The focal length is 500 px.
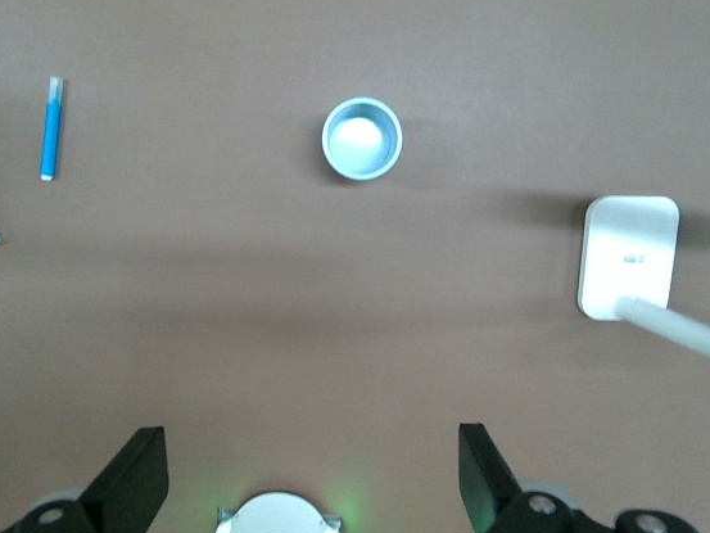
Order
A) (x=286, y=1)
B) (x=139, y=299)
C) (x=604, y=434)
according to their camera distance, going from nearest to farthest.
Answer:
(x=286, y=1), (x=139, y=299), (x=604, y=434)

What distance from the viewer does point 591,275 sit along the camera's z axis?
664 mm

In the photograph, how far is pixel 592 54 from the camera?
24.65 inches

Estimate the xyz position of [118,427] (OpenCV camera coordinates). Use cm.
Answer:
(-34.4, 23.4, 72.0)

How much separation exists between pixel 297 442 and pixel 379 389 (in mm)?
144

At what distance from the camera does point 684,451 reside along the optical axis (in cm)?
73.8

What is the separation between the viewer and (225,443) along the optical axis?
72.7 cm

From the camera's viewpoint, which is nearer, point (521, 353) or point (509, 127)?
point (509, 127)

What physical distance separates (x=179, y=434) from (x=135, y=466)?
0.66 metres

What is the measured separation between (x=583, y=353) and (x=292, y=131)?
0.51 meters

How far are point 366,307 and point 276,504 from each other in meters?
0.32

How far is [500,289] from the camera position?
68.6cm

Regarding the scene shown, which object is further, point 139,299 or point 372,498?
point 372,498

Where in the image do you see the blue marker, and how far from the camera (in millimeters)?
(50, 129), 628 millimeters

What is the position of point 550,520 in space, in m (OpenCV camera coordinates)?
(0.039, 0.051, 0.101)

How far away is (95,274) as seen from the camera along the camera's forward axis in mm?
675

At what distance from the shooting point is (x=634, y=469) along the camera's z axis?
2.436ft

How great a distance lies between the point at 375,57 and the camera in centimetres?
62.3
